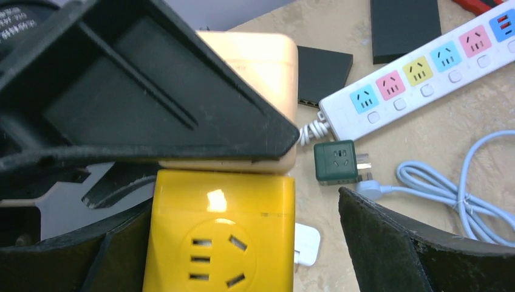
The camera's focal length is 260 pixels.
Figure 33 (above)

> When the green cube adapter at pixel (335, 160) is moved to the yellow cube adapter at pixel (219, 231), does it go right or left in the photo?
left
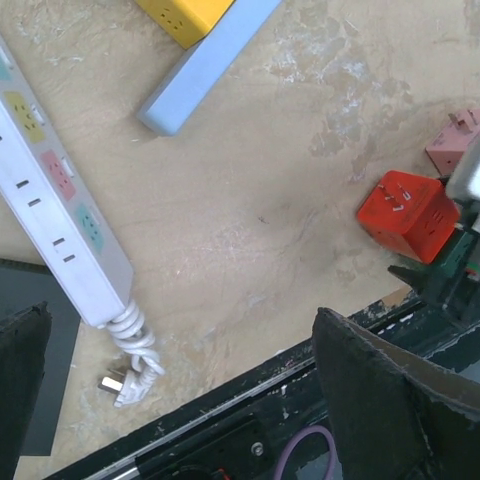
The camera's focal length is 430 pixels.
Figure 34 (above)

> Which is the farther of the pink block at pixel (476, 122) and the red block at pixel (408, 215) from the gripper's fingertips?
pink block
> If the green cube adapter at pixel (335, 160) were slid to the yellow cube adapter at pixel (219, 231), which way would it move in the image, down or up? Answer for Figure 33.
down
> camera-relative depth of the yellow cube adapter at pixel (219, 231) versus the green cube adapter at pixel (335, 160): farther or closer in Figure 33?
closer
